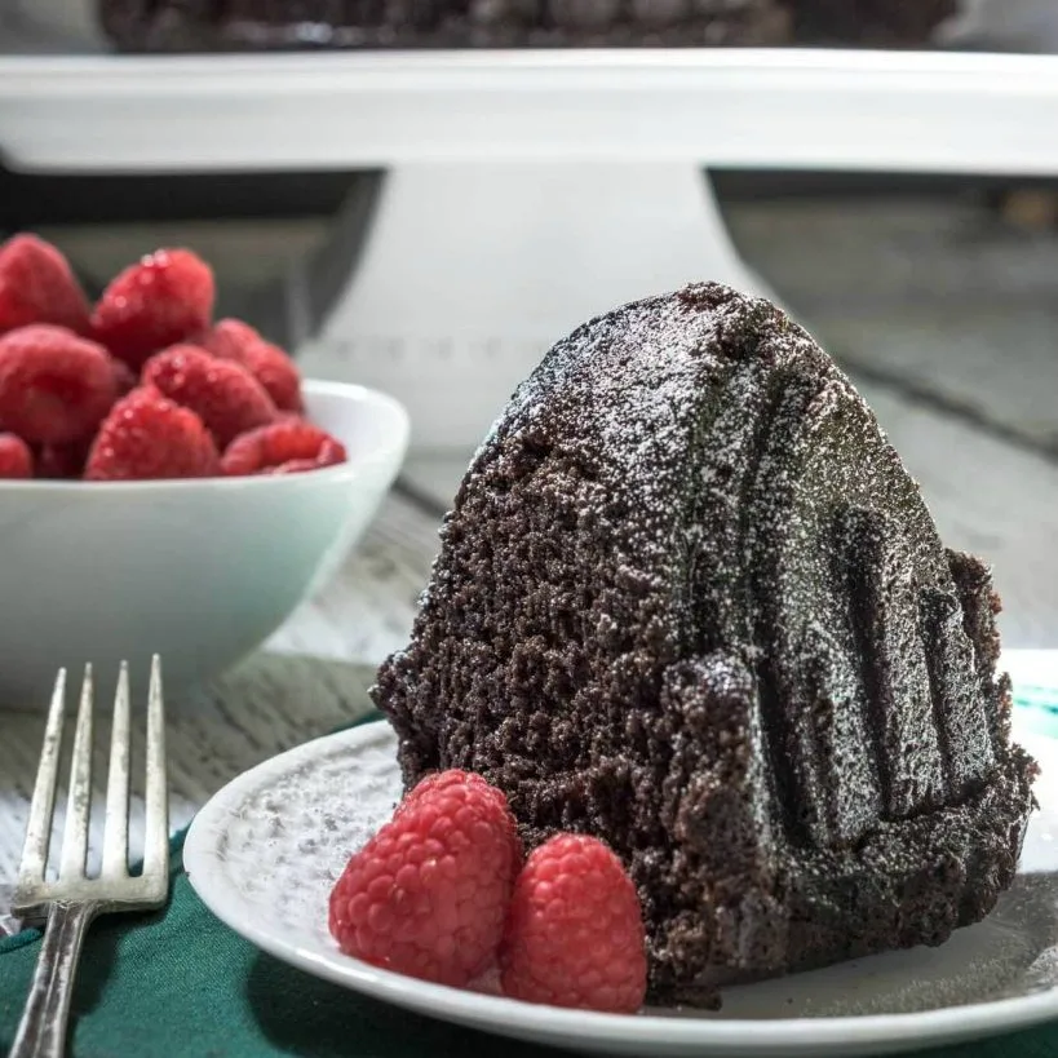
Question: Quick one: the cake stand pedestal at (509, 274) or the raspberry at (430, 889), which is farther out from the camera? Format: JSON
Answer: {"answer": "cake stand pedestal"}

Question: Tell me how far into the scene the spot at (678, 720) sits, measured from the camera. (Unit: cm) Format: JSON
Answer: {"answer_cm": 35.6}

